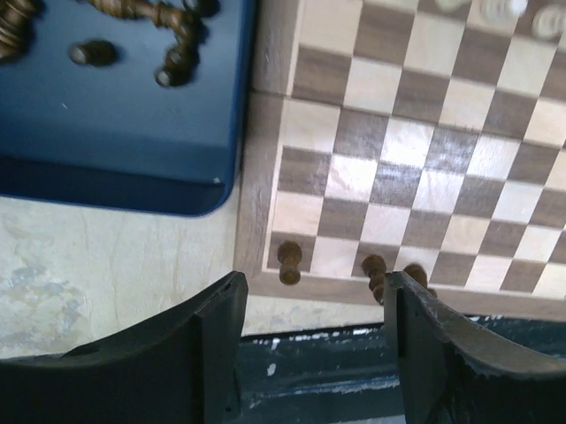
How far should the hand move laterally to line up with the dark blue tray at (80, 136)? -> 6.1 inches left
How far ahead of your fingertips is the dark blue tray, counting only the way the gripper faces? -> 4.6 inches
